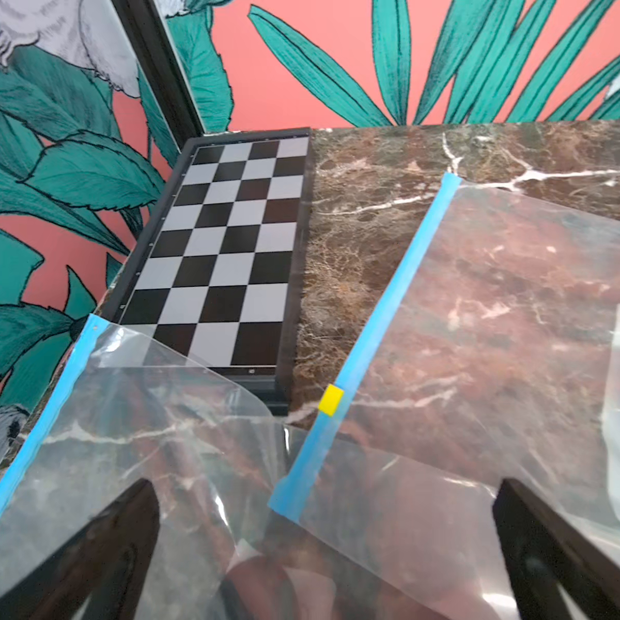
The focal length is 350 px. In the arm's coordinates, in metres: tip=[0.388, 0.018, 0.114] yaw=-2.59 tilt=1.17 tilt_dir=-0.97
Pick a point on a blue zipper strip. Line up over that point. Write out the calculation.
Blue zipper strip: pixel (96, 324)
Spot straight below the gripper: (347, 546)
Gap right in the image: about -0.146 m
Gap up in the image: about 0.104 m
Image right, in the arm's axes = (cos(yaw), sin(yaw)) = (cos(-2.59), sin(-2.59)) = (-0.852, -0.524)
Image up, in the arm's axes = (-sin(yaw), cos(yaw)) = (0.524, -0.852)
Move = gap right * image right + gap up * image up = -0.146 * (-0.852, -0.524) + 0.104 * (0.524, -0.852) = (0.179, -0.012) m
New position = tip + move = (0.388, 0.018) + (0.179, -0.012) = (0.567, 0.006) m
Length of the move = sqrt(0.179^2 + (-0.012)^2) = 0.179 m
Lined up before moving (within 0.02 m)? 0.179 >= 0.02, so no
